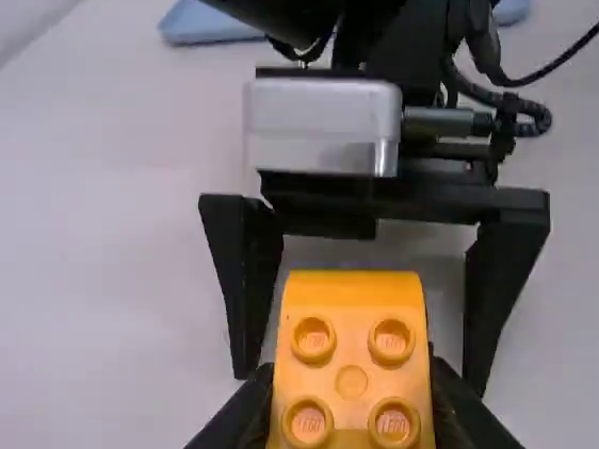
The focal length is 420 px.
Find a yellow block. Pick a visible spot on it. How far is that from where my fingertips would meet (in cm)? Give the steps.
Where the fingertips would meet: pixel (352, 382), depth ~ 9.5 cm
Yellow block: pixel (352, 339), depth ~ 8.6 cm
Ahead = object depth - fingertip depth = 8.6 - 9.5 = -0.9 cm
Right of the fingertips ~ 0.0 cm
Down from the fingertips ~ -1.2 cm
Straight-line distance = sqrt(ahead**2 + right**2 + down**2) = sqrt((-0.9)**2 + 0.0**2 + (-1.2)**2) = 1.5 cm
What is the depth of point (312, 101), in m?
0.105
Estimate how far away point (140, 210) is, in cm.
27.7
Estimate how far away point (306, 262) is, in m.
0.236
